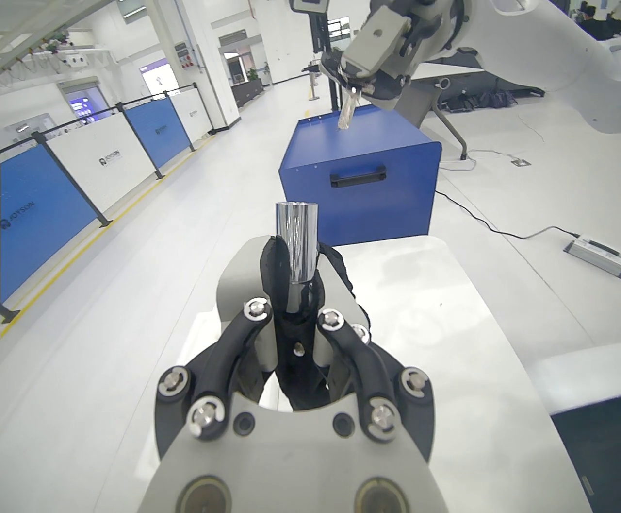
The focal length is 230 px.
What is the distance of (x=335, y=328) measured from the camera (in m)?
0.086

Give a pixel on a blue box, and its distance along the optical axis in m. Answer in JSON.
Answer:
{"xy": [363, 165], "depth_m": 0.584}

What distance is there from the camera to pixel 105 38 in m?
4.464

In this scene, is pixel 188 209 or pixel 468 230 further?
pixel 188 209

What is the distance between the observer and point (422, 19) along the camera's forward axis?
136 mm

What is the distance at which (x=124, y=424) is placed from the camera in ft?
3.264

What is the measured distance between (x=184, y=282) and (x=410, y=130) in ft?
5.279

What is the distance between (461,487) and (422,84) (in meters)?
2.582

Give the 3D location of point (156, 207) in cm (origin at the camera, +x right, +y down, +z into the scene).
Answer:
(-180.4, -68.8, 293.3)

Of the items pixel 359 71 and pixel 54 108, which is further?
pixel 54 108

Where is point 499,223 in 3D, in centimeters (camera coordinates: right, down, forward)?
(128.5, -23.6, 141.7)

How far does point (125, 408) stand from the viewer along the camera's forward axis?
3.446ft

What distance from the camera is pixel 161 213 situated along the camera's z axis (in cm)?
273.0

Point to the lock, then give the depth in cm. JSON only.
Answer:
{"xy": [296, 247], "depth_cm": 11.3}

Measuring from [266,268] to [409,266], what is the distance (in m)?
0.525

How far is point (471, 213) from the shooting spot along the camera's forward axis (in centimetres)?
153.9

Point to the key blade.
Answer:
[347,111]

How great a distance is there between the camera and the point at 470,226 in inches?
57.21

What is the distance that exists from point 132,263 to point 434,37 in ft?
8.069

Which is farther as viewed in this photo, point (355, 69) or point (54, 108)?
point (54, 108)
